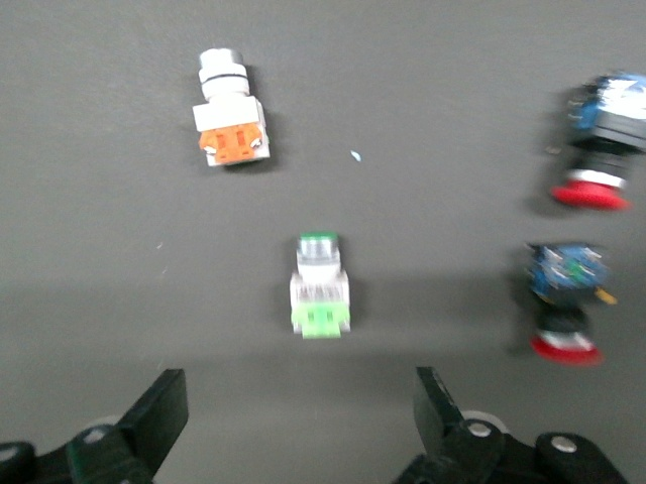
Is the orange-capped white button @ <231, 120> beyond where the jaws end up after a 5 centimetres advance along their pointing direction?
yep
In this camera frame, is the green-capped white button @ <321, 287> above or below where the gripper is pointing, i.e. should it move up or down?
up
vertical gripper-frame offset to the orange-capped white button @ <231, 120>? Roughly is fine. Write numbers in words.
thirteen centimetres up
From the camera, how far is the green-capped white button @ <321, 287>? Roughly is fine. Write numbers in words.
twenty-four centimetres
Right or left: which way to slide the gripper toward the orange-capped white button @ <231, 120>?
left
